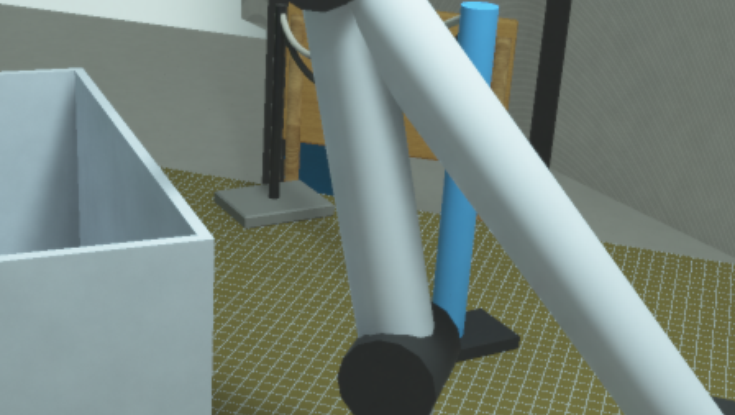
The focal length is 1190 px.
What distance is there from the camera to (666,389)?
71.9 centimetres

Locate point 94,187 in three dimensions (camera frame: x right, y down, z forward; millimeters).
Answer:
(-222, -16, 960)

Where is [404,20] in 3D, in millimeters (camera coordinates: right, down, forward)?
(21, -106, 676)

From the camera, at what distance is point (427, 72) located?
681 millimetres

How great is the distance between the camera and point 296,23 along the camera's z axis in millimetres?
2190

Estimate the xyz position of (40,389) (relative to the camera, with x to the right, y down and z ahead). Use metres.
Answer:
(-0.186, 0.104, 0.669)

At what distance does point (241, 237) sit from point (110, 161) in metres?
0.365

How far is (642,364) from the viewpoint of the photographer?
0.716m

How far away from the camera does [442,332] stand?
2.516ft

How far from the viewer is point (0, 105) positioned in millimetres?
975

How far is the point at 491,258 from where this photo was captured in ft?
4.049

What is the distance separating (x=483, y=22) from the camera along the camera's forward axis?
925mm

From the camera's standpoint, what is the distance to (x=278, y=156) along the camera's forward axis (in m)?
1.292
